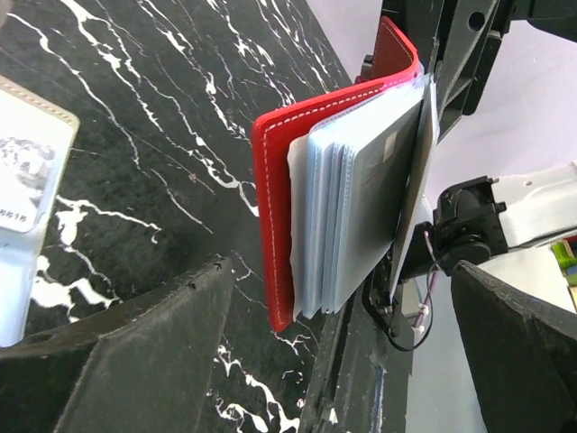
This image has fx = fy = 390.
Sighting down the gripper, is the grey credit card at (381, 185) within 51 millimetres of that line? (Y/N)
Y
What depth would a depth sensor at the camera report for the grey credit card at (381, 185)?
approximately 158 millimetres
